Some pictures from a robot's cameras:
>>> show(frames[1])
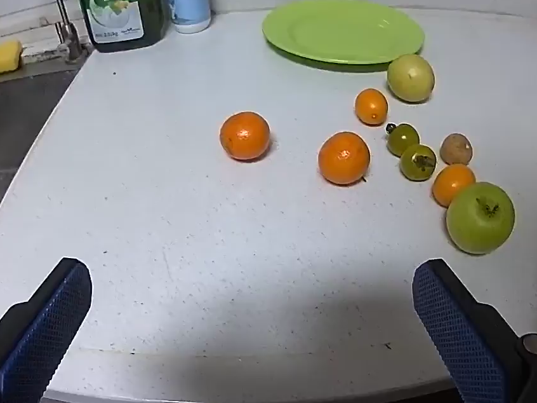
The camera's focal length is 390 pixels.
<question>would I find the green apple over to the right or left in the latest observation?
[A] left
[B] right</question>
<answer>B</answer>
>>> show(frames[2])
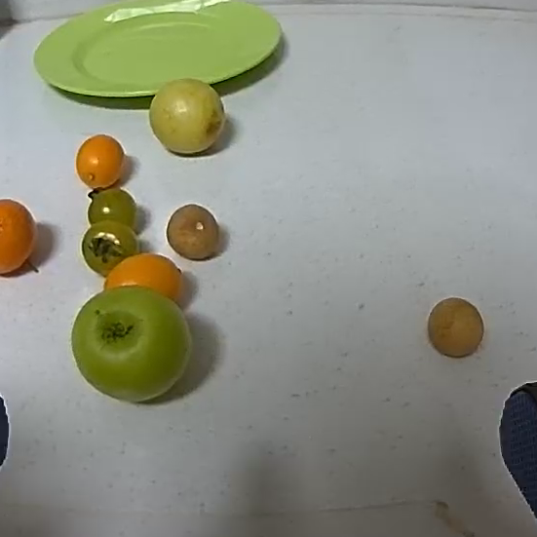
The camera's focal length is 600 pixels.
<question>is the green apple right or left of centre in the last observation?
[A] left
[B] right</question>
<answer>A</answer>
